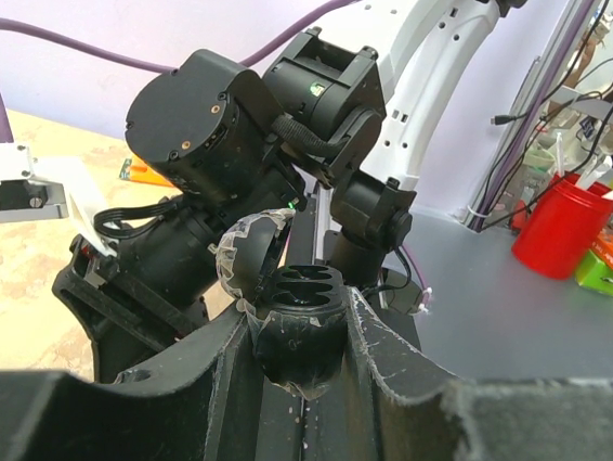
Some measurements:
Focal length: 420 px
Q1. Depth reading at the black charging case at x=299, y=329? Measure in centimetres.
A1. 10.3 centimeters

Q2. Camera-to-spot at pixel x=246, y=367 range? Measure in centimetres.
A2. 9.7 centimeters

Q3. Going by depth from the camera, is the spot at pixel x=186, y=87 the nearer one relative to the spot at pixel x=352, y=345? Write 1 for yes and 0 for no.
A3. 0

Q4. Am I right that the spot at pixel x=498, y=255 is closer to the camera than the spot at pixel x=147, y=226, or not? Write 1 for yes and 0 for no.
A4. 0

Q5. Do you think the spot at pixel x=59, y=74 or the spot at pixel x=109, y=179 is closer to the camera?
A5. The spot at pixel x=109, y=179

